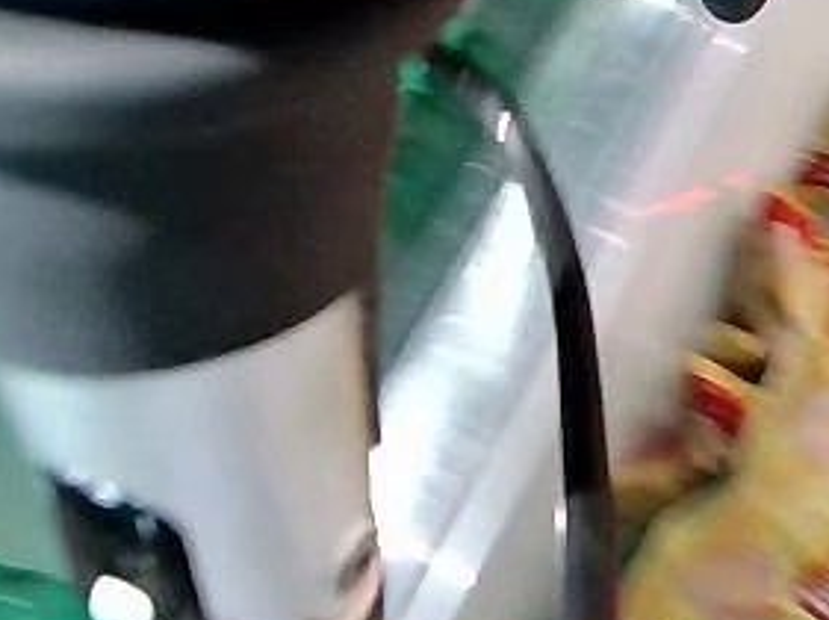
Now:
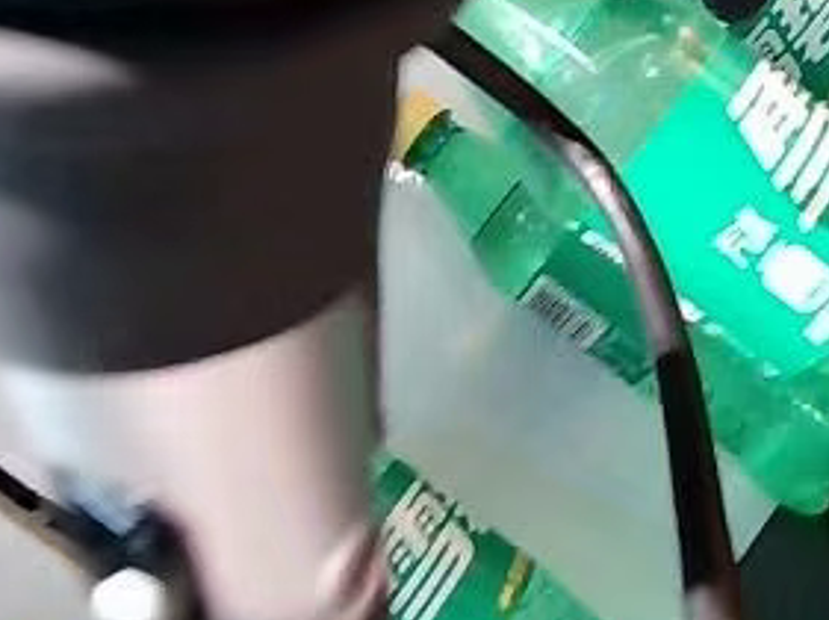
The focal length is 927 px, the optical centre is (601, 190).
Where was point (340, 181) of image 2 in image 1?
on the gripper
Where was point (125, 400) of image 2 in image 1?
on the gripper
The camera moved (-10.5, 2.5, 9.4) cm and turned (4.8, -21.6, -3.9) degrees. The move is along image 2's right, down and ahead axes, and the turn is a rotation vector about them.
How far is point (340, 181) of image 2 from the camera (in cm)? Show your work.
Same point in image 1: it moves with the camera, so can't triangulate
Depth by eye ≈ 7.0 cm
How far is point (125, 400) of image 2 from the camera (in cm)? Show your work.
Same point in image 1: it moves with the camera, so can't triangulate
Depth by eye ≈ 7.4 cm
